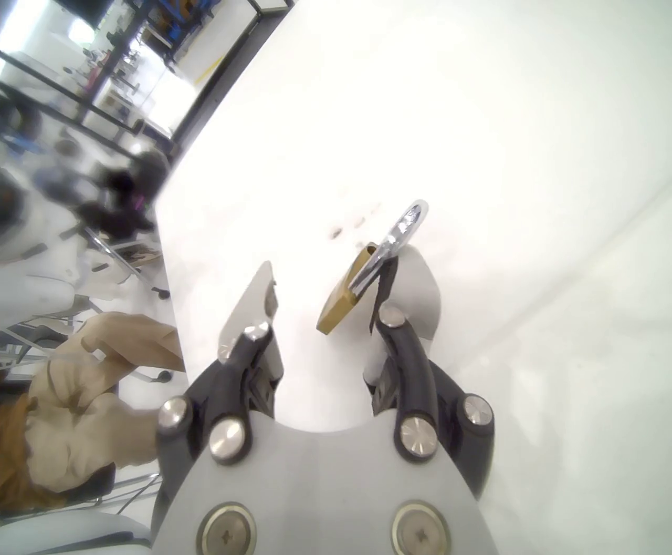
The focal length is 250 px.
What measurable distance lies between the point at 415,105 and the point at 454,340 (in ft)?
0.524

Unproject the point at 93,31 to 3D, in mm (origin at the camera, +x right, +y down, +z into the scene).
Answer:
(-2335, -2301, 2136)

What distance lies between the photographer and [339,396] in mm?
144

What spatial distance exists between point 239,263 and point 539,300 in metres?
0.221

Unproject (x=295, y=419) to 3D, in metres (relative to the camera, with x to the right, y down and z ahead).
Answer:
(-0.023, 0.095, 0.156)

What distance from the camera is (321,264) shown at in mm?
179

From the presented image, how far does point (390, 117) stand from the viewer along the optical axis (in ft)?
0.605

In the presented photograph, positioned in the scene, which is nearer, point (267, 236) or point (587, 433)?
point (587, 433)

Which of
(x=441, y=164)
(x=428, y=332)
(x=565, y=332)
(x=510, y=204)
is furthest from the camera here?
(x=441, y=164)

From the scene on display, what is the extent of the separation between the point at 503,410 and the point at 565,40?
0.204 meters

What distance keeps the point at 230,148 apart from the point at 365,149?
21.2cm

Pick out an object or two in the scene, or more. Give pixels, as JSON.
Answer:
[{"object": "silver shackle", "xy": [405, 225]}, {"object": "brass padlock", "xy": [345, 299]}]

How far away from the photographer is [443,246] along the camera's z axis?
136 mm

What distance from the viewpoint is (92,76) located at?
221.9 cm

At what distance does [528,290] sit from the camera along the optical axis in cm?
11.0

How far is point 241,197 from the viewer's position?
268 mm

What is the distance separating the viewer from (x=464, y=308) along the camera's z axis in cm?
12.2

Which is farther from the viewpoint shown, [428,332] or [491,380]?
[491,380]
